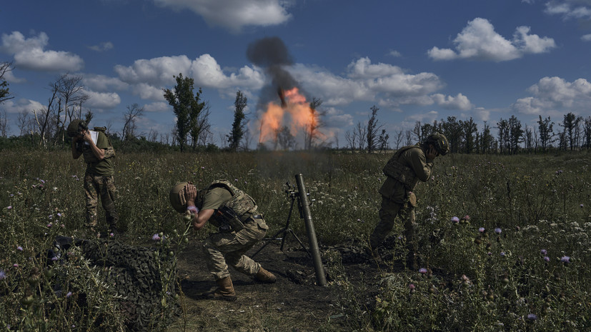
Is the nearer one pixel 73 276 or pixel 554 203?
pixel 73 276

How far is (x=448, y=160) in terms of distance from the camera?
15.2m

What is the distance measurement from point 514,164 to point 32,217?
21.1 metres

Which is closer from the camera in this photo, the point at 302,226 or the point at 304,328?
the point at 304,328

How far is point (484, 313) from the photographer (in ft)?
8.20

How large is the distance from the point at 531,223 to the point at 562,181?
2.15m

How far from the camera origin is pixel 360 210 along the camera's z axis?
632cm

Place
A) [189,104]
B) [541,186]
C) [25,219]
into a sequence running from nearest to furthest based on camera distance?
1. [25,219]
2. [541,186]
3. [189,104]

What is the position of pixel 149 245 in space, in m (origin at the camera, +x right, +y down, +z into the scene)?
(-2.48, 1.35, 5.65)

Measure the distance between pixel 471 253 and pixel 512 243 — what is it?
128cm

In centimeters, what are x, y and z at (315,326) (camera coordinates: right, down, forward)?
(19, 153, 316)

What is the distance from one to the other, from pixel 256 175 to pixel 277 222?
257 centimetres

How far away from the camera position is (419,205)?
6102mm

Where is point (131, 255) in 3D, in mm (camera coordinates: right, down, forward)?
(-1671, 908, 3373)

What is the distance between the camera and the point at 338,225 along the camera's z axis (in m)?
5.92

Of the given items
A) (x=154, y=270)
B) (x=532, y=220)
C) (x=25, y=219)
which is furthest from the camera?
(x=532, y=220)

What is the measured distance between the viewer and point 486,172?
9305 mm

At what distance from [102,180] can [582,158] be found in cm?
2712

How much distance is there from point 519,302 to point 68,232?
6.34 metres

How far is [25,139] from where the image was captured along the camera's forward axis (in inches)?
1110

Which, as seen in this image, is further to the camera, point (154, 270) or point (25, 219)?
point (25, 219)

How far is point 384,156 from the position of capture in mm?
15695

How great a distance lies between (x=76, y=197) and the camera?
6457mm
